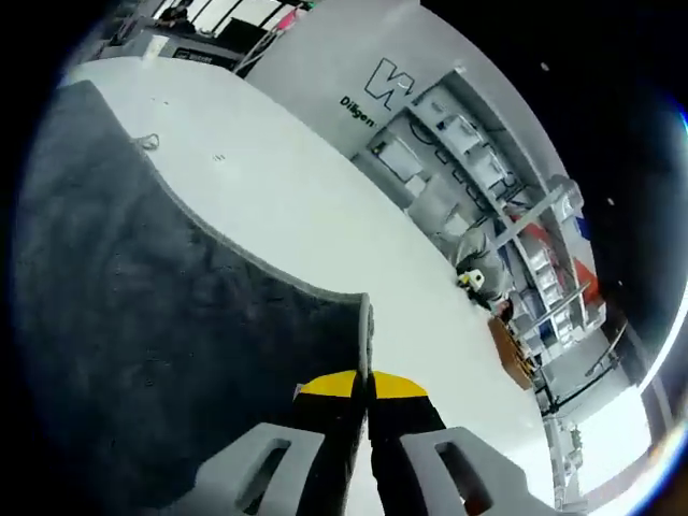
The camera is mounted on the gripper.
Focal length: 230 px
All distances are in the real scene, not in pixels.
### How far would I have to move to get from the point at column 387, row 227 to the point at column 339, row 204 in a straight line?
16.8 cm

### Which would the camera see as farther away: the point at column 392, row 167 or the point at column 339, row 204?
the point at column 392, row 167

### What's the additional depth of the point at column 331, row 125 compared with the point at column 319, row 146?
150.1 cm

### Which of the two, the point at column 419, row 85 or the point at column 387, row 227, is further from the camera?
the point at column 419, row 85

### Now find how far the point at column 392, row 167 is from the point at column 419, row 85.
104.5 cm

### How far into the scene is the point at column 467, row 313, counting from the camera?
63.3 cm

